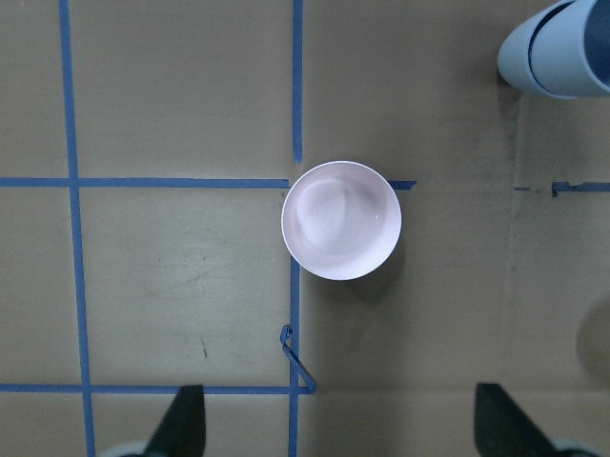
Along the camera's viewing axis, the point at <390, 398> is 51.2 centimetres out.
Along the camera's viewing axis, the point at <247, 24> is 45.1 centimetres out.
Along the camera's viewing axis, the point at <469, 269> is 49.1 centimetres out.
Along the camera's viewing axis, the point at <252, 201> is 47.8 centimetres out.
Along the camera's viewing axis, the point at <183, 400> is 13.2 centimetres out.
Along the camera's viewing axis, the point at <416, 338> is 50.2 centimetres out.
